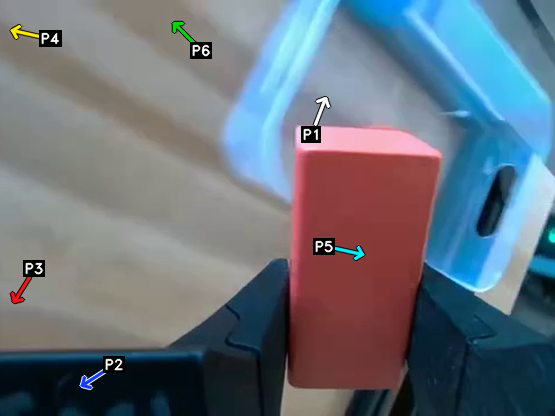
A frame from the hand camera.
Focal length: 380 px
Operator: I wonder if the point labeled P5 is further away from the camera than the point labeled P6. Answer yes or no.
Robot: no
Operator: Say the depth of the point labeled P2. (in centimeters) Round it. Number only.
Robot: 4
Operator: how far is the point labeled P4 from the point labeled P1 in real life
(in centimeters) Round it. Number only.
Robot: 17
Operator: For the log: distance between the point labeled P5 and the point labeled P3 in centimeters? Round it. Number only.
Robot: 19
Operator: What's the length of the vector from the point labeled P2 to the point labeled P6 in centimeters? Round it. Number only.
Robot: 21
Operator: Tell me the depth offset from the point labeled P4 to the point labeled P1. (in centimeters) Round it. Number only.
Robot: 8
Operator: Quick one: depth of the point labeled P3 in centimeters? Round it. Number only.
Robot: 19
